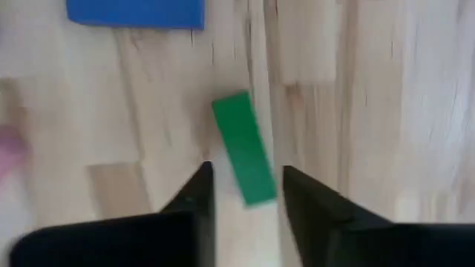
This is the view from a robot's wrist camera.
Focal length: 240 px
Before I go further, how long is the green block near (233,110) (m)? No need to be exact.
0.07 m
